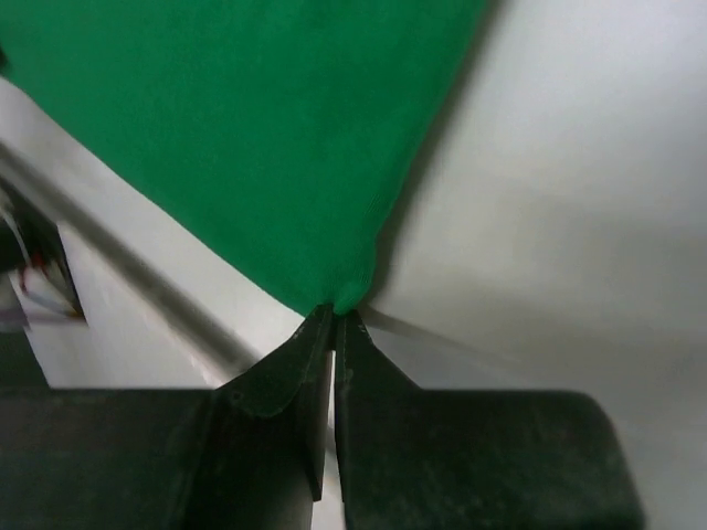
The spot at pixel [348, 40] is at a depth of 10.8 cm.
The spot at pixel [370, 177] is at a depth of 12.1 cm.
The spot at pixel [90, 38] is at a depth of 19.6 cm.
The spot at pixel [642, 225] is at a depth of 8.7 cm.
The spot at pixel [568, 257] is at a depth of 9.9 cm.
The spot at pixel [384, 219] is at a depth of 12.6 cm.
